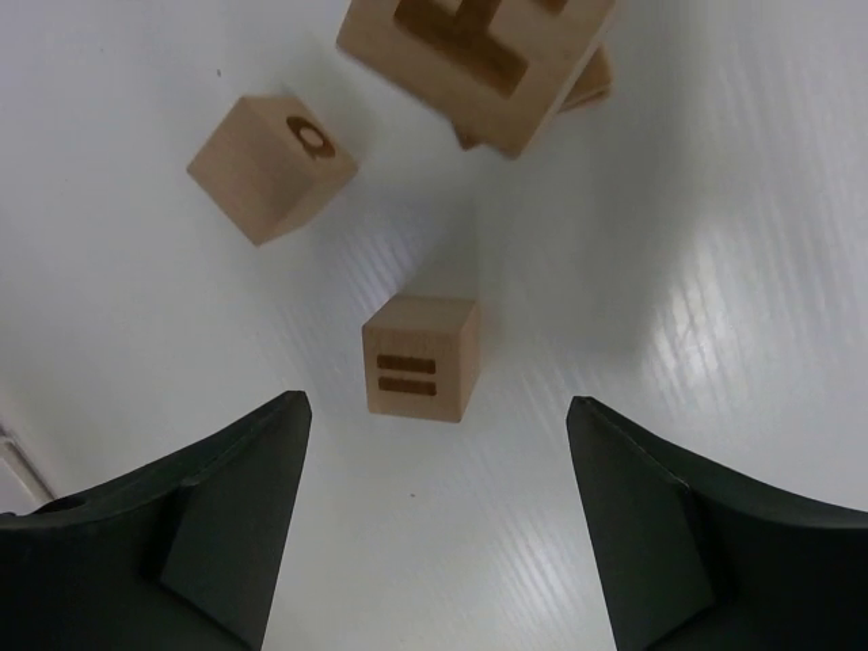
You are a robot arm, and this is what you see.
State whether the wood block located at (x=269, y=166) appears to the right or left of the fingertips in the image.
Answer:
Left
Is the top block located at (x=495, y=64) supposed to come closer to the camera or go farther from the camera to get to the wood block located at (x=269, y=166)?
Answer:
Farther
The wood block located at (x=269, y=166) is the target. Which way does the top block located at (x=495, y=64) have to move in the image to reach it, right or left?
Answer:
Left
